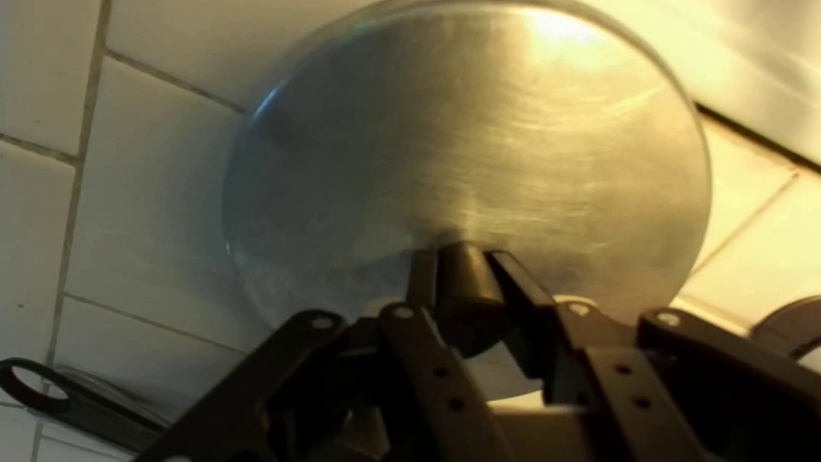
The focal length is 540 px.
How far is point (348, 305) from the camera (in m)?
0.183
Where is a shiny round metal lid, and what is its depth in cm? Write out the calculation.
Position in the image: (474, 117)
Edge pixels: (232, 155), (706, 153)
Size in pixels = √((706 − 232)² + (155 − 153)²) = 474 px
Actual size ≈ 13.4 cm
Distance from the camera = focal length × actual size / size in pixels = 540 × 13.4 / 474 = 15.3 cm
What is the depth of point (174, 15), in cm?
16.0
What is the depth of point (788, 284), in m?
0.205
